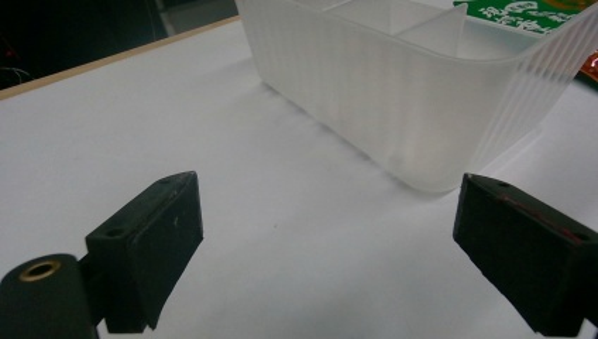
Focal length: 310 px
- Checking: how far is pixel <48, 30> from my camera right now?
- 1447 mm
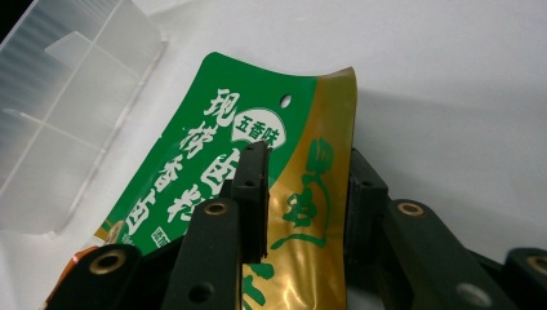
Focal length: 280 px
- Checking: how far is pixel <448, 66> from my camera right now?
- 108 mm
